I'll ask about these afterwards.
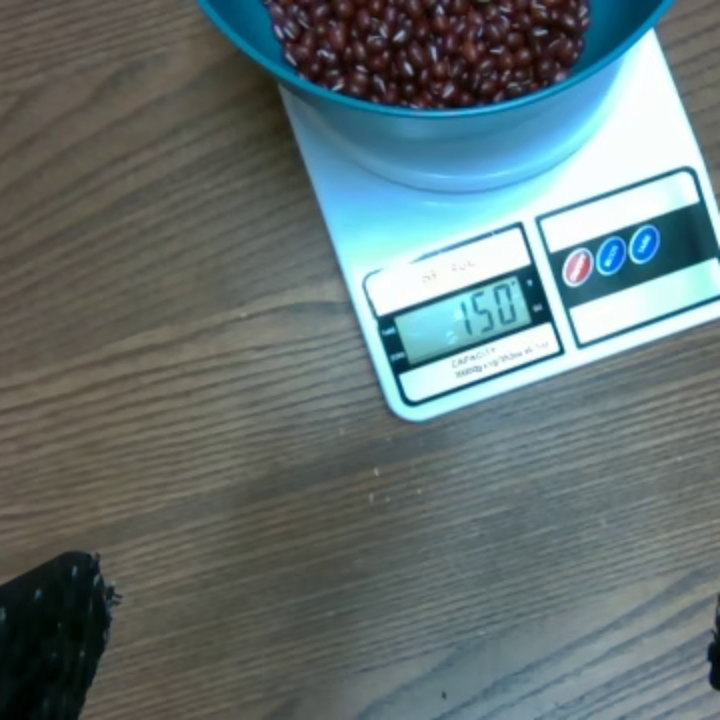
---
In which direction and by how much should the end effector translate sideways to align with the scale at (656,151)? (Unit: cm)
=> right by 9.4
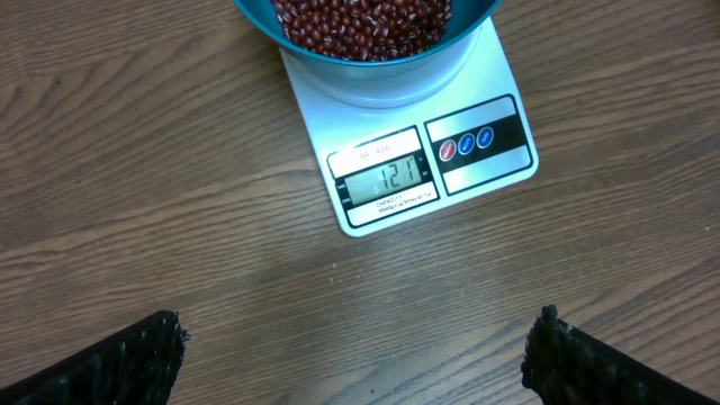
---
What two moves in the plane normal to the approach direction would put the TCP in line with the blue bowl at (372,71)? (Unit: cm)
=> right by 0.6; up by 5.0
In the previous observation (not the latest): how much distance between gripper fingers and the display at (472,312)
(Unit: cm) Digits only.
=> 17.6
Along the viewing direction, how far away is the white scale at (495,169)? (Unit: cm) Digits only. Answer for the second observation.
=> 26.3
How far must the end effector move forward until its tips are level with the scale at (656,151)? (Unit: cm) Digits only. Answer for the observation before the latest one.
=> 20.1
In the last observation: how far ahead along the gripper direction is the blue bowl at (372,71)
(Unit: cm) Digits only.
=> 13.6
